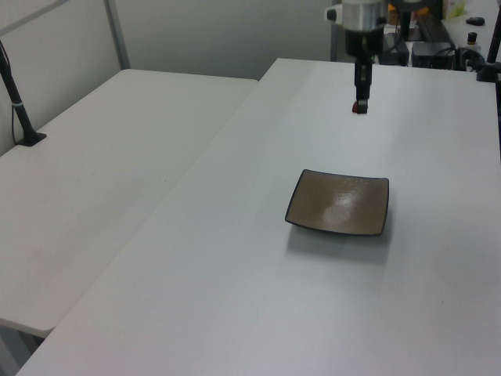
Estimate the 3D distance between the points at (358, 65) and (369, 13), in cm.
10.3
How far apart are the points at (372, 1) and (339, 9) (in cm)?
7.5
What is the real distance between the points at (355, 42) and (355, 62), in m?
0.069
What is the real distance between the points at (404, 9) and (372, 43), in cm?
13.0
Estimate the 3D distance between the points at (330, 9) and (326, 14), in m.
0.017
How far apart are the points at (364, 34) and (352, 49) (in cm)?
5.0
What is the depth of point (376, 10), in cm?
88.4
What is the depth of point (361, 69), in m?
0.952
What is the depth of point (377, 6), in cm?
88.1
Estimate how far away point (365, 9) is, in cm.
88.2
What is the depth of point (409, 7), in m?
0.789
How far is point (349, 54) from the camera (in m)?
0.955
